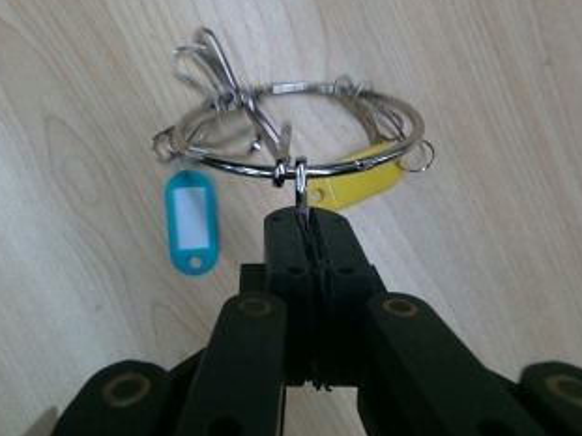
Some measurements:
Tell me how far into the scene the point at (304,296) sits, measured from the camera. 7.9 cm
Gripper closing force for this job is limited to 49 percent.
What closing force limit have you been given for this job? 49 percent
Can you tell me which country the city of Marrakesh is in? Morocco
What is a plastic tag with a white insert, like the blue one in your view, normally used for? It is normally used to label keys so they can be told apart.
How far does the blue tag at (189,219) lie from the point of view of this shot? 17.5 cm
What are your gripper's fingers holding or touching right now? A shiny metal ring assembly
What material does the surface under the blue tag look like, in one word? Wood
